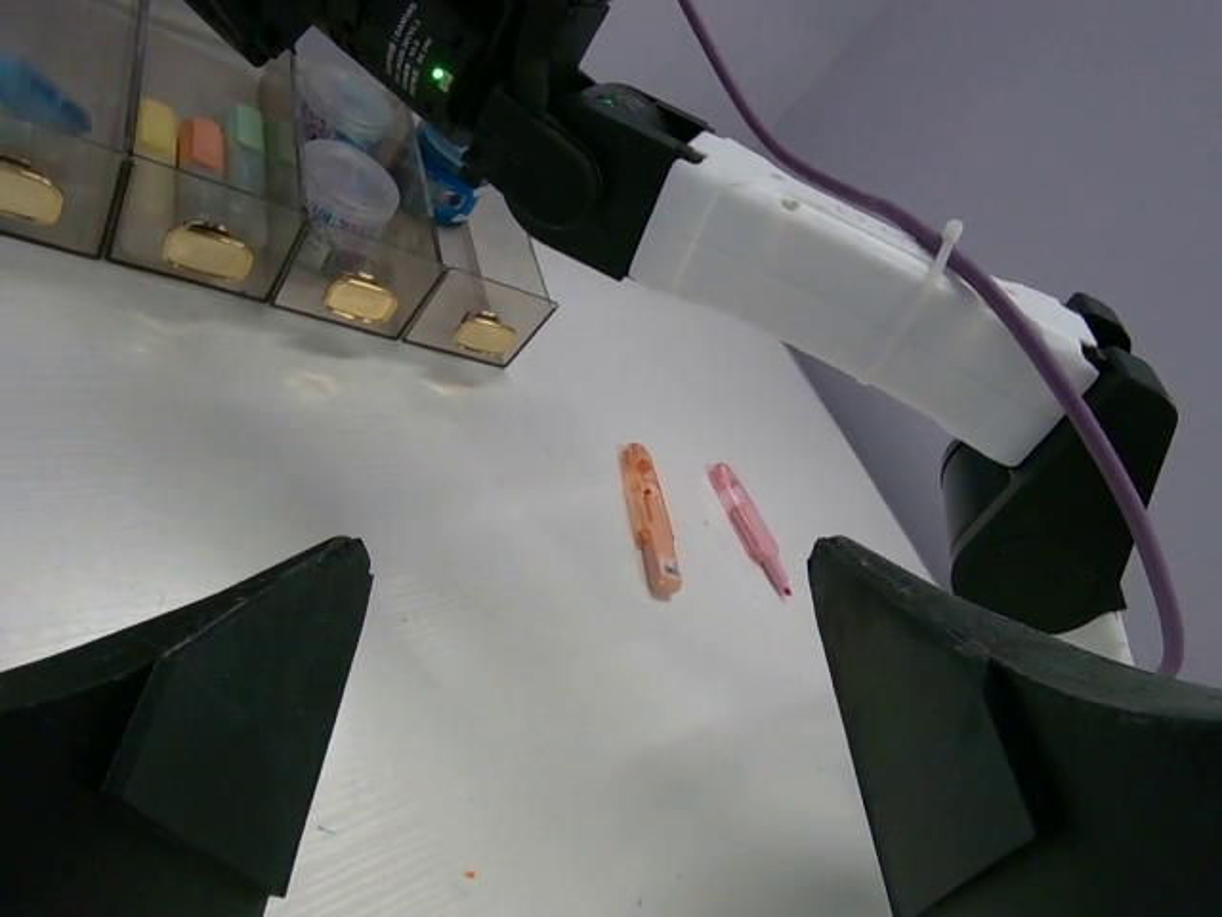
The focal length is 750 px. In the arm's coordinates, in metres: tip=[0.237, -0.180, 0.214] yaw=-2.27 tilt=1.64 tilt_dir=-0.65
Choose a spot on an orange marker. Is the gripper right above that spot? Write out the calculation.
Orange marker: pixel (646, 507)
Going straight down, the gripper lands at: (264, 838)
Error right in the picture ≈ 0.178 m
Error up in the picture ≈ 0.244 m
Picture right, in the arm's axes = (cos(yaw), sin(yaw)) = (cos(-2.27), sin(-2.27)) = (-0.644, -0.765)
Picture up, in the arm's axes = (-sin(yaw), cos(yaw)) = (0.765, -0.644)
Move = error right × picture right + error up × picture up = 0.178 × (-0.644, -0.765) + 0.244 × (0.765, -0.644) = (0.072, -0.293) m
Goal = tip + move = (0.237, -0.180) + (0.072, -0.293) = (0.309, -0.473) m
Length of the move = √(0.072² + (-0.293)²) = 0.302 m
Lined up (within 0.02 m)? 0.302 ≥ 0.02, so no
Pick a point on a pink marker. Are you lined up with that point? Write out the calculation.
Pink marker: pixel (749, 524)
Going straight down, the gripper lands at: (264, 838)
Error right in the picture ≈ 0.278 m
Error up in the picture ≈ 0.277 m
Picture right, in the arm's axes = (cos(yaw), sin(yaw)) = (cos(-2.27), sin(-2.27)) = (-0.644, -0.765)
Picture up, in the arm's axes = (-sin(yaw), cos(yaw)) = (0.765, -0.644)
Move = error right × picture right + error up × picture up = 0.278 × (-0.644, -0.765) + 0.277 × (0.765, -0.644) = (0.033, -0.391) m
Goal = tip + move = (0.237, -0.180) + (0.033, -0.391) = (0.270, -0.571) m
Length of the move = √(0.033² + (-0.391)²) = 0.392 m
Lined up (within 0.02 m)? 0.392 ≥ 0.02, so no
